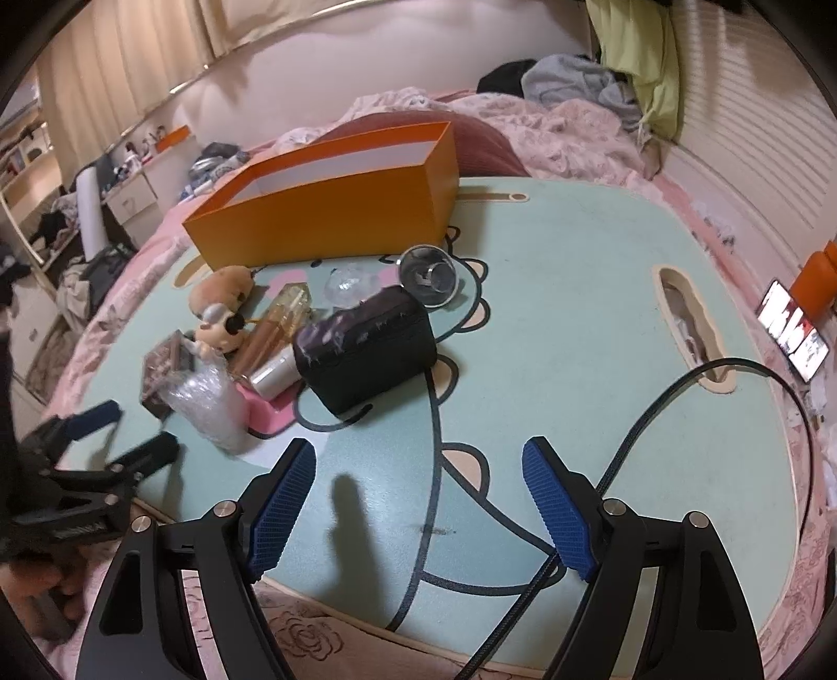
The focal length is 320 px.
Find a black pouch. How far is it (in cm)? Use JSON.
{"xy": [364, 350], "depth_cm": 12.8}
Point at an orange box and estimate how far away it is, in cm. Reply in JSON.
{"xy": [379, 192], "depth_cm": 18.2}
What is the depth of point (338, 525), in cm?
11.4
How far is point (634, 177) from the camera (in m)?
0.389
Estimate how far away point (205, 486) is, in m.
0.132
